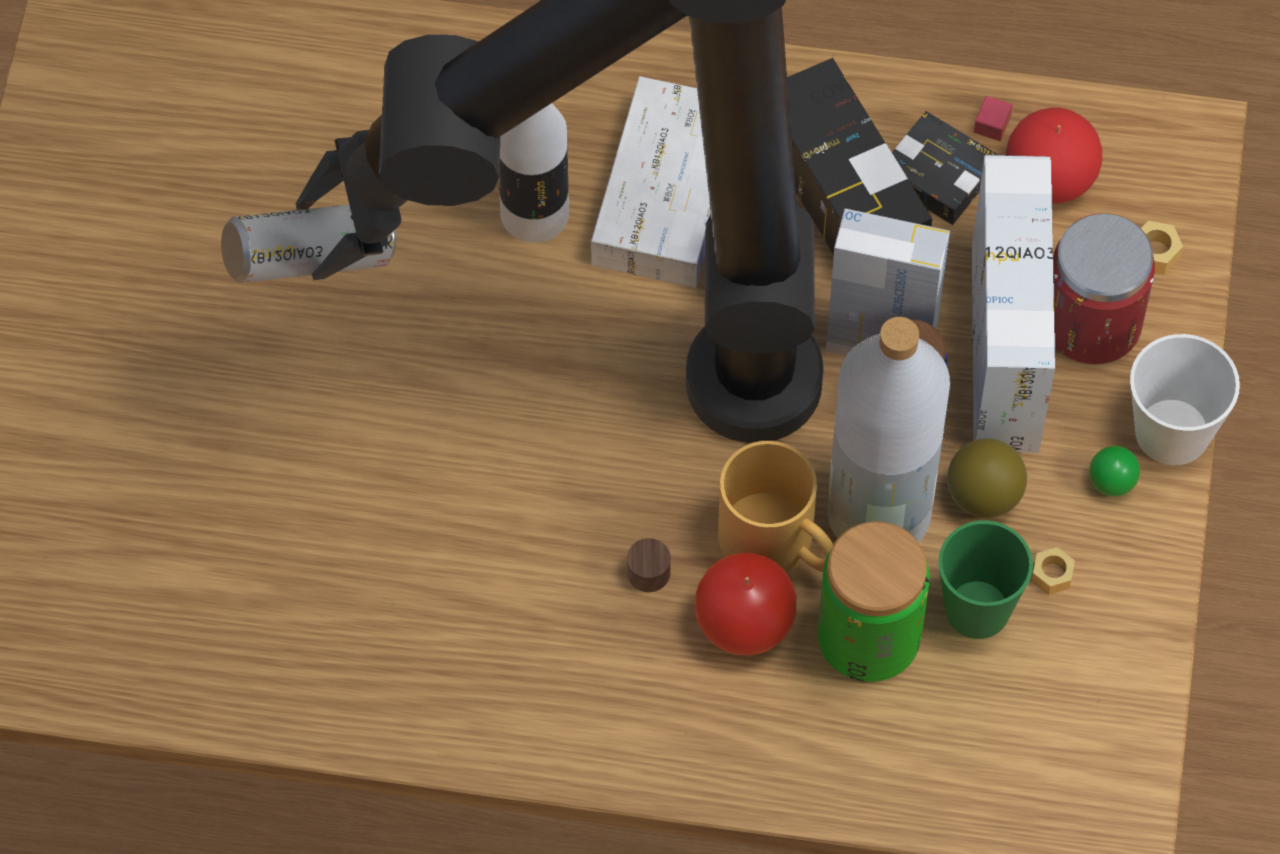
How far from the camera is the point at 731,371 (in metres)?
3.50

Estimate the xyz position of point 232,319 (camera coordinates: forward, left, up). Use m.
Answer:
(3.610, 0.351, 0.093)

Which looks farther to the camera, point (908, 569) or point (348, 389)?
point (348, 389)

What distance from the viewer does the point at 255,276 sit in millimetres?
3336

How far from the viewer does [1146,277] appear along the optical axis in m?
3.49

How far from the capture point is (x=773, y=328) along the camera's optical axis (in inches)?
133.52

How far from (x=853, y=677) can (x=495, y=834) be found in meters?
1.03

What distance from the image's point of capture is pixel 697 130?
3647 mm

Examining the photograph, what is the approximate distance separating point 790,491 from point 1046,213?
31.5cm

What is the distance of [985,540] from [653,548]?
0.902 feet

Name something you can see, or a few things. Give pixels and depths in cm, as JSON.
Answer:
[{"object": "box", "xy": [883, 276], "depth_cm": 345.7}, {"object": "cup", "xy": [983, 576], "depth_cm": 348.4}]

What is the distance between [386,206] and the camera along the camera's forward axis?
322.1 cm

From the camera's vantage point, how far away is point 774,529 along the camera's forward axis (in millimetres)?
3418

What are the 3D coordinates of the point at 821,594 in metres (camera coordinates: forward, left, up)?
(3.392, -0.147, -0.136)

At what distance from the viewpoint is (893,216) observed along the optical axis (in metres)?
3.57

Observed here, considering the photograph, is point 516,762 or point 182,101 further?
point 182,101

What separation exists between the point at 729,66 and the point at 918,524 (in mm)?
558
